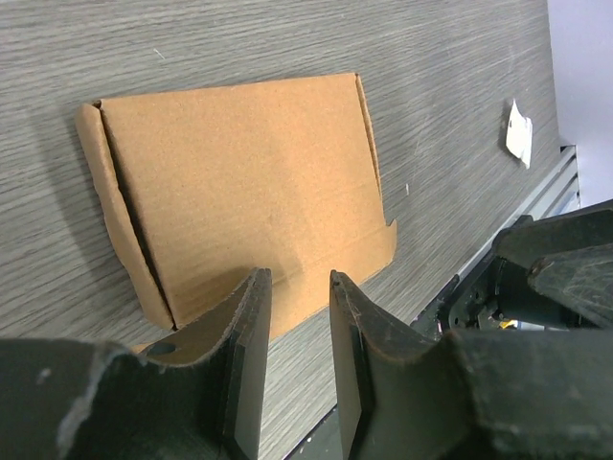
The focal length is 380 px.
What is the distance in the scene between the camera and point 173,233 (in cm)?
13.2

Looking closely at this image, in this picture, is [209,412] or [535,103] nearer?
[209,412]

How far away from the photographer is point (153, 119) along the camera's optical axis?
0.127 m

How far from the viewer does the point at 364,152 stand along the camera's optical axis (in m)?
0.196

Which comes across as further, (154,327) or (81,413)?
(154,327)

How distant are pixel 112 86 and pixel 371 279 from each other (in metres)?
0.182

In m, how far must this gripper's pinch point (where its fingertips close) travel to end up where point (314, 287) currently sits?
0.027

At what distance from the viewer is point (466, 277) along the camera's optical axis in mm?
334

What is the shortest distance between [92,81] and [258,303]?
0.106 metres

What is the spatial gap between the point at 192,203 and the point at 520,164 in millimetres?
392

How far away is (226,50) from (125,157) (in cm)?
8.3

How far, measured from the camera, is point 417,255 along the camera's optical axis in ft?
0.937

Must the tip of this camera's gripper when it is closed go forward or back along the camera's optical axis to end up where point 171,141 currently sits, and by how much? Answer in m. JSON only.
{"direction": "back", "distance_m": 0.018}

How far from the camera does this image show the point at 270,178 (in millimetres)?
157

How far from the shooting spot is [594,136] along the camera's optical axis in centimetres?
51.2

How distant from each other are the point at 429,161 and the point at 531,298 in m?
0.151

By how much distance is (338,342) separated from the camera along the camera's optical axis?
0.106 meters

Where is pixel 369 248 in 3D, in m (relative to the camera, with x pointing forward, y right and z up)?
(0.199, 0.033, -0.009)

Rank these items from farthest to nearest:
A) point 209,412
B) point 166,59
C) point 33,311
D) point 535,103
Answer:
point 535,103
point 166,59
point 33,311
point 209,412

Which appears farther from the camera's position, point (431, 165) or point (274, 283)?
point (431, 165)

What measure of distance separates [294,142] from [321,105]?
0.084ft

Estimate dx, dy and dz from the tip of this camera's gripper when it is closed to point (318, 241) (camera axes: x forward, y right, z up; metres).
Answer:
(0.025, 0.008, 0.014)

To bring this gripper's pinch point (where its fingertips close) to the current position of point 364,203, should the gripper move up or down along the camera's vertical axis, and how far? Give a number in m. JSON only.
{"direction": "up", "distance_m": 0.033}

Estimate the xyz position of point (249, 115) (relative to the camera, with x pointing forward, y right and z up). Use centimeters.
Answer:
(15.0, -2.3, 4.7)

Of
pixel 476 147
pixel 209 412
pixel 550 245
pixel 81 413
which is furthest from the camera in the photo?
pixel 476 147

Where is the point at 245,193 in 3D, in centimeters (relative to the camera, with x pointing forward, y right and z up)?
(15.0, -2.4, 1.5)

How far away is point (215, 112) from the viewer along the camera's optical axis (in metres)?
0.141
